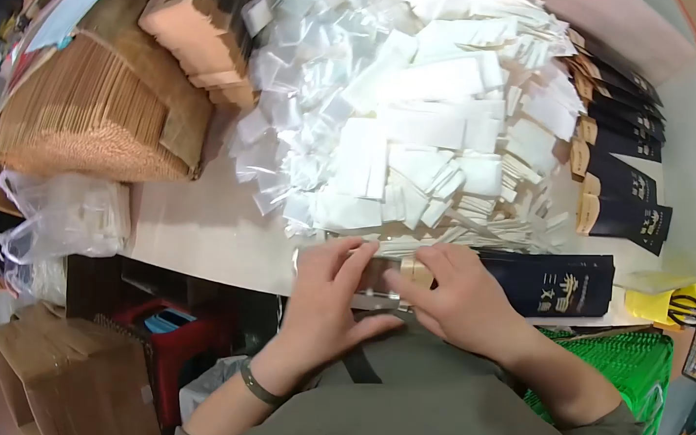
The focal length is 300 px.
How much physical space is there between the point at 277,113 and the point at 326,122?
72mm

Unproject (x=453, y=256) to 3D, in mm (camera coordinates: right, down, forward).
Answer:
(108, 40, 294)

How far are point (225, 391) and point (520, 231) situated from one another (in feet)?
1.378

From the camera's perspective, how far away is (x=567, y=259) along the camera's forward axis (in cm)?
33.1

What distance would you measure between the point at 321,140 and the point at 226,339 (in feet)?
2.673

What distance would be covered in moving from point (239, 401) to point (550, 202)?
0.517 metres

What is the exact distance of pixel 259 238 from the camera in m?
0.428

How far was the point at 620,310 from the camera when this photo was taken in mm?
359

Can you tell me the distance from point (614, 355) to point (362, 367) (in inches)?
29.42

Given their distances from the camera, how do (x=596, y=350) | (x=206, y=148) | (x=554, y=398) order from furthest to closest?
(x=596, y=350), (x=206, y=148), (x=554, y=398)

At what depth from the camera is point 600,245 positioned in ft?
1.245

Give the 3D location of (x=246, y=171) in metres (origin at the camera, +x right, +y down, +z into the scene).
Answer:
(-0.152, -0.069, 0.428)

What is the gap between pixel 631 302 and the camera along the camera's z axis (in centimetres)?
34.6

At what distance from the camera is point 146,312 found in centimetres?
79.8

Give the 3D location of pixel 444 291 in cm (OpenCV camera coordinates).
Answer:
(9.6, 7.4, 28.3)

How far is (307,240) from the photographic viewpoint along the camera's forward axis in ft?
1.381

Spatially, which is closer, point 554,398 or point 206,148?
point 554,398

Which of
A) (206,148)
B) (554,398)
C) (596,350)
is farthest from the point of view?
(596,350)

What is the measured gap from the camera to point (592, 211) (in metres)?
0.374

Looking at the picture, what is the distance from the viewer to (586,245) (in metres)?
0.381

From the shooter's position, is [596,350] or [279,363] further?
[596,350]

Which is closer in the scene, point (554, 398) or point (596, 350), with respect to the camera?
point (554, 398)

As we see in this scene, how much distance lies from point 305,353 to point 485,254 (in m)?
0.247
